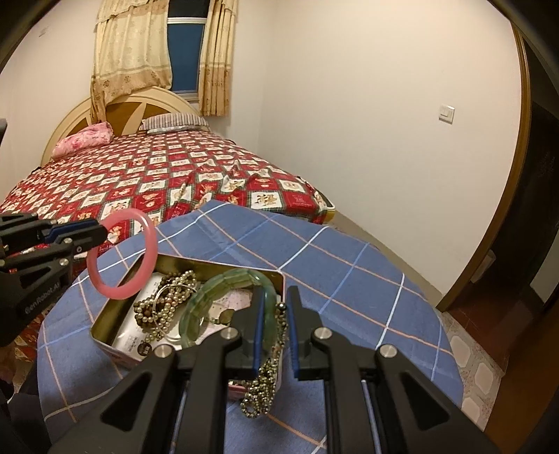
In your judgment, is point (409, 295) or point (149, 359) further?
point (409, 295)

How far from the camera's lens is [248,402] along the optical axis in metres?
0.130

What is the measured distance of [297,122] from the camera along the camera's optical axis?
1774mm

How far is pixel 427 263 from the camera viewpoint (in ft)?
3.473

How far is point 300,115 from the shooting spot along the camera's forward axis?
1707 millimetres

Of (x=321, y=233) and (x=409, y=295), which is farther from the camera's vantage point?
(x=321, y=233)

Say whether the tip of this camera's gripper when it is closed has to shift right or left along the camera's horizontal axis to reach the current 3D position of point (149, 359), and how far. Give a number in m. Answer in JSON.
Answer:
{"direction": "left", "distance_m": 0.044}

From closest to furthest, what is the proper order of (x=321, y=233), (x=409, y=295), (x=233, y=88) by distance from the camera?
1. (x=409, y=295)
2. (x=321, y=233)
3. (x=233, y=88)

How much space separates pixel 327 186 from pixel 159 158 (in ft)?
4.226

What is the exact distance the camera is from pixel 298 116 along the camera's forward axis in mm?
1736

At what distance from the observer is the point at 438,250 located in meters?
0.978

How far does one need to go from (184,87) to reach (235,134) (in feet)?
2.775

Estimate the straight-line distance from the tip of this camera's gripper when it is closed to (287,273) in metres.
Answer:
0.200

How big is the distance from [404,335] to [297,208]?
402 mm

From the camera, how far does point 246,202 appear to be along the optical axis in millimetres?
517

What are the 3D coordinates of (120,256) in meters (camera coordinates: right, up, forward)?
(-0.260, -0.031, 0.297)

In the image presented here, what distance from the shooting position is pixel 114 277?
0.259 meters

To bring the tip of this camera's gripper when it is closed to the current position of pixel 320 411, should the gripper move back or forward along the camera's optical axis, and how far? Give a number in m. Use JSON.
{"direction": "forward", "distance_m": 0.030}

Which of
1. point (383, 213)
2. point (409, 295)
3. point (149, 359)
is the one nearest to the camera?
point (149, 359)

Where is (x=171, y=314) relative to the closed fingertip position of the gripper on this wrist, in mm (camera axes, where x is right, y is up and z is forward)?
(-122, -55, 93)

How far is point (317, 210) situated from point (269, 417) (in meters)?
0.524

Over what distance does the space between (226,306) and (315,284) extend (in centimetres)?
13.5

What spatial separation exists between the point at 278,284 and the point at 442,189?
1155mm

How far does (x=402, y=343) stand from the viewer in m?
0.223

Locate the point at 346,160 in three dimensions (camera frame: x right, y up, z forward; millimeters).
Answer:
(543, 570, 1437)

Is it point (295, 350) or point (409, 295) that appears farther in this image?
point (409, 295)

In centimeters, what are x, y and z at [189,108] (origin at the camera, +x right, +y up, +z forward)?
(-85.3, 132.7, 176.7)
